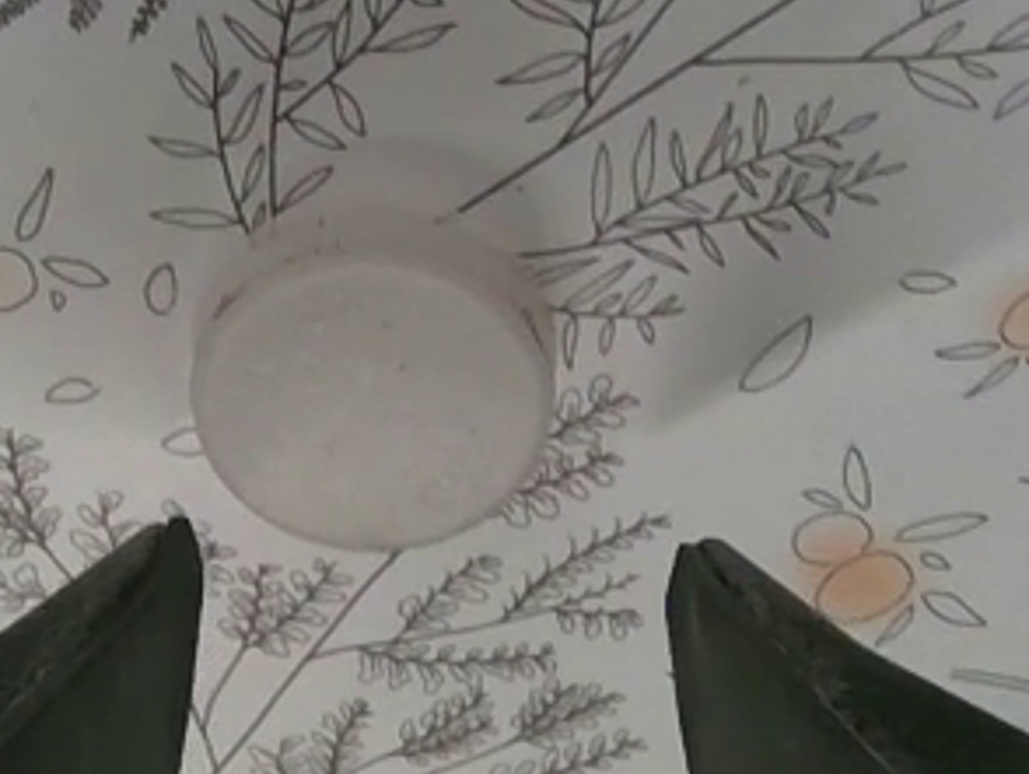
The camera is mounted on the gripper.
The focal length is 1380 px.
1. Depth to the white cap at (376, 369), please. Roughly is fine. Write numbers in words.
sixteen centimetres
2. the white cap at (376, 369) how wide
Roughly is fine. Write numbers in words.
four centimetres
